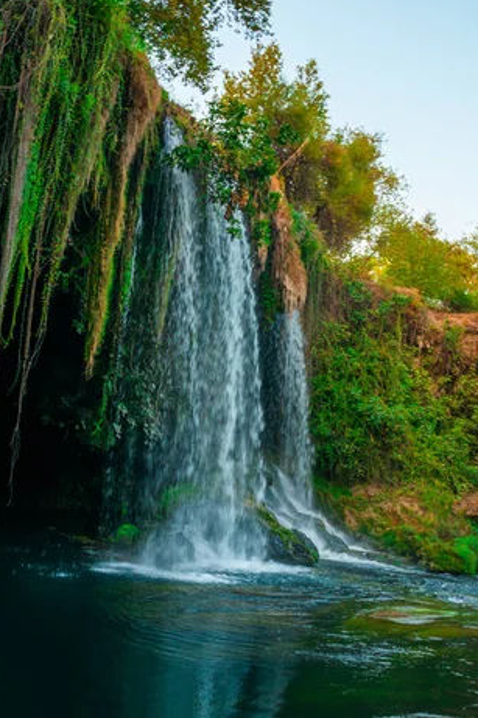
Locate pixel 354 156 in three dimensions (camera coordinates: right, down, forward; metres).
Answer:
(4.44, -7.80, 27.09)

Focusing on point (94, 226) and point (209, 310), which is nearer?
point (94, 226)

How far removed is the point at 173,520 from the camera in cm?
1068

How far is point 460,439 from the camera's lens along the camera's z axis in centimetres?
1756

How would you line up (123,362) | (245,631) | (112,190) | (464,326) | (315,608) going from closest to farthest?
(245,631)
(315,608)
(112,190)
(123,362)
(464,326)

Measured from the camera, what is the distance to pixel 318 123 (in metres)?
24.4

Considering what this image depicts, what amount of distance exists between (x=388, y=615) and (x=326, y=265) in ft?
39.1

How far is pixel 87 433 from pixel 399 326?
34.9 feet

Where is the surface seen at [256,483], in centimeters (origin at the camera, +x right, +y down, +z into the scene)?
(32, 234, 1276)

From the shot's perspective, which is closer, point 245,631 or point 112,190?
point 245,631

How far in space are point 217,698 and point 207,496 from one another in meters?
6.77

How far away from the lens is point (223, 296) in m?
12.3

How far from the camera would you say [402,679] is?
502cm

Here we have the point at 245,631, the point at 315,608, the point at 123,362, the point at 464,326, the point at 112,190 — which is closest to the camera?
the point at 245,631

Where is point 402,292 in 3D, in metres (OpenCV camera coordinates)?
(4.60, -1.87, 19.57)

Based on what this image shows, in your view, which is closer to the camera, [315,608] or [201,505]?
[315,608]

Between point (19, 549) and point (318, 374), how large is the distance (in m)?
8.88

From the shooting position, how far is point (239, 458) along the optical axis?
1248 centimetres

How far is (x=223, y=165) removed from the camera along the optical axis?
11190mm

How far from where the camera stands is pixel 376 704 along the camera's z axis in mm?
4446

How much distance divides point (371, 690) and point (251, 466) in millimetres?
8138

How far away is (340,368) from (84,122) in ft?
34.9

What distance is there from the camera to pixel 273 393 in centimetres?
1529
